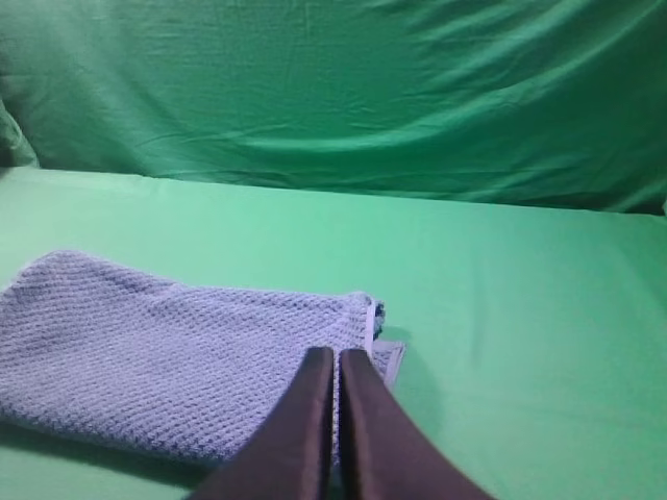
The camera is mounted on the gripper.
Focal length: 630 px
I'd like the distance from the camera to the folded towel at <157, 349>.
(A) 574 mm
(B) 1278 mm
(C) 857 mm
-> A
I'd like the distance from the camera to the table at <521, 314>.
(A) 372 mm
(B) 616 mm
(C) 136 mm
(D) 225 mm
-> B
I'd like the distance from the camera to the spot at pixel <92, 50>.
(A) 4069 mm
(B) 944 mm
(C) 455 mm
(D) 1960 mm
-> B
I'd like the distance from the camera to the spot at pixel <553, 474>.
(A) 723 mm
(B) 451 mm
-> B
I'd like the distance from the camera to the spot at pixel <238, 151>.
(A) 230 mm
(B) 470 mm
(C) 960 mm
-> C
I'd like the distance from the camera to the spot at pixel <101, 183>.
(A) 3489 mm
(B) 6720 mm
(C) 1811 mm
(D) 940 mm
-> D
